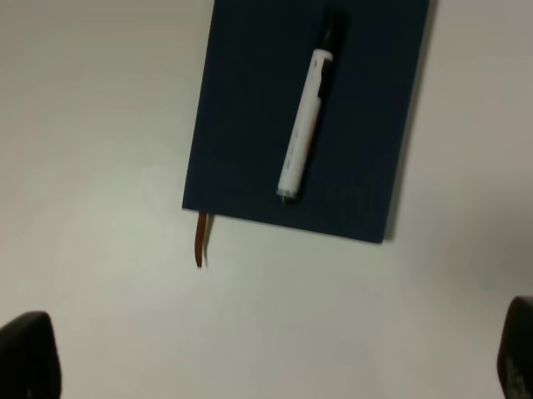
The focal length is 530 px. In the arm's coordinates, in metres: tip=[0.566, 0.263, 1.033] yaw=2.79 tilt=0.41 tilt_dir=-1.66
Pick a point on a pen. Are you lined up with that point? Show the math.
Pen: pixel (304, 127)
Going straight down, the gripper lands at: (302, 249)
Offset right in the picture: about 0.003 m
Offset up in the picture: about 0.087 m
Picture right, in the arm's axes = (cos(yaw), sin(yaw)) = (cos(2.79), sin(2.79)) = (-0.939, 0.344)
Picture up, in the arm's axes = (-sin(yaw), cos(yaw)) = (-0.344, -0.939)
Move = offset right * picture right + offset up * picture up = 0.003 * (-0.939, 0.344) + 0.087 * (-0.344, -0.939) = (-0.033, -0.081) m
Goal = tip + move = (0.566, 0.263) + (-0.033, -0.081) = (0.533, 0.182) m
Length of the move = sqrt((-0.033)^2 + (-0.081)^2) = 0.087 m
Lined up (within 0.02 m)? 0.087 >= 0.02, so no
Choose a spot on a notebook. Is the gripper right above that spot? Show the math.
Notebook: pixel (247, 132)
Going straight down, the gripper lands at: (302, 249)
Offset right in the picture: about -0.040 m
Offset up in the picture: about 0.088 m
Picture right, in the arm's axes = (cos(yaw), sin(yaw)) = (cos(2.79), sin(2.79)) = (-0.939, 0.344)
Picture up, in the arm's axes = (-sin(yaw), cos(yaw)) = (-0.344, -0.939)
Move = offset right * picture right + offset up * picture up = -0.040 * (-0.939, 0.344) + 0.088 * (-0.344, -0.939) = (0.007, -0.096) m
Goal = tip + move = (0.566, 0.263) + (0.007, -0.096) = (0.573, 0.167) m
Length of the move = sqrt(0.007^2 + (-0.096)^2) = 0.096 m
Lined up (within 0.02 m)? 0.096 >= 0.02, so no
